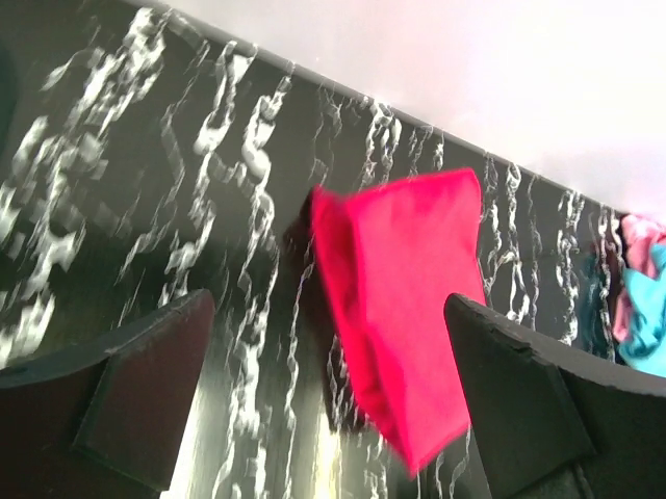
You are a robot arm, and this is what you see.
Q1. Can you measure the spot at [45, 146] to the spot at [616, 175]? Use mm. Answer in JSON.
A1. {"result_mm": 641}

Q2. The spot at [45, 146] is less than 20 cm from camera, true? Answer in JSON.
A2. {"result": false}

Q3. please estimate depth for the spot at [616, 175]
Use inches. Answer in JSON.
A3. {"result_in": 21.4}

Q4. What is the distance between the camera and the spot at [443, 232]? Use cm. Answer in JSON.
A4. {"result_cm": 37.0}

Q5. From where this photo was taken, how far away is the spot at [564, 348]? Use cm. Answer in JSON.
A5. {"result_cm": 9.4}

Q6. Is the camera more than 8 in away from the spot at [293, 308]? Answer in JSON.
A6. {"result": true}

